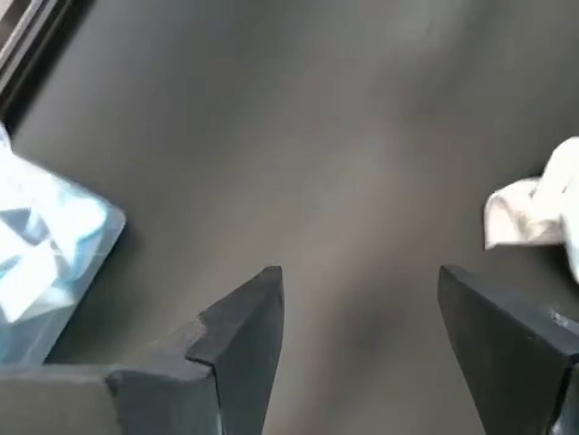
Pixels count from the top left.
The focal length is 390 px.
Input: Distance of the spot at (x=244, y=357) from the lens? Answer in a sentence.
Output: The distance from the camera to the spot at (x=244, y=357) comes out to 7.2 cm.
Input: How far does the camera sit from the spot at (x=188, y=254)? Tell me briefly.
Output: The depth of the spot at (x=188, y=254) is 32.8 cm.
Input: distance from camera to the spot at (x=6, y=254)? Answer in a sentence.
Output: Measured from the camera, the spot at (x=6, y=254) is 27.2 cm away.
